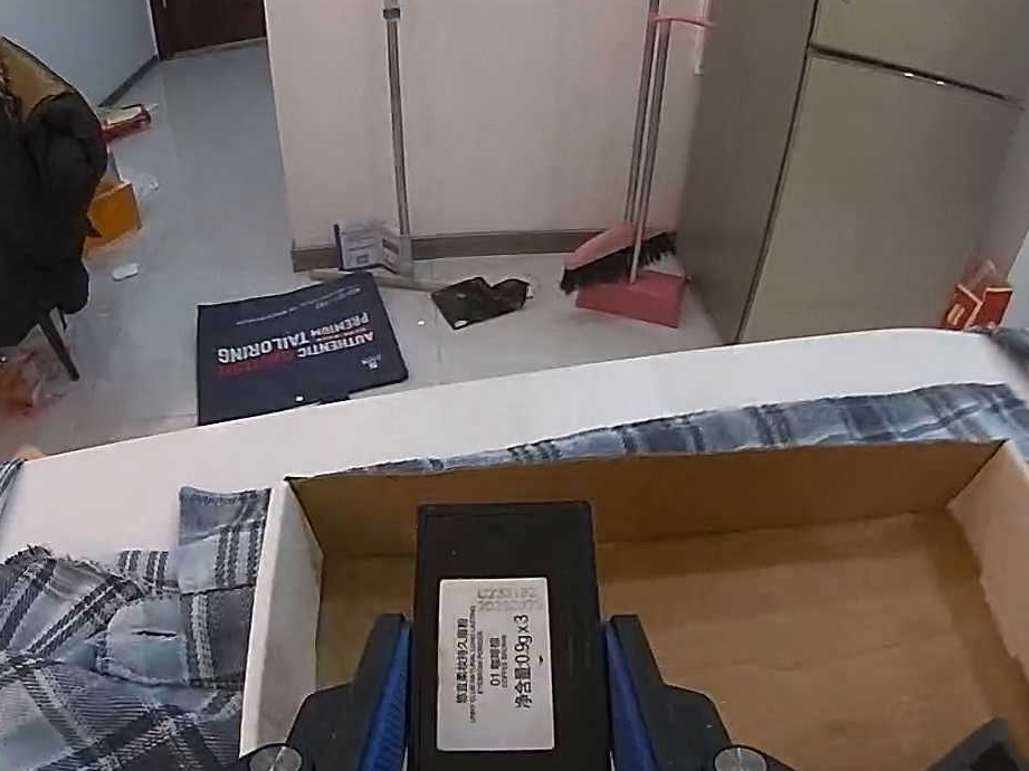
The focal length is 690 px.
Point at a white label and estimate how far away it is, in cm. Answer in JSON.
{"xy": [492, 621], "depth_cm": 11.4}
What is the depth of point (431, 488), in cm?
18.2
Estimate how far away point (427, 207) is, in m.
1.516
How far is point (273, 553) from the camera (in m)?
0.156
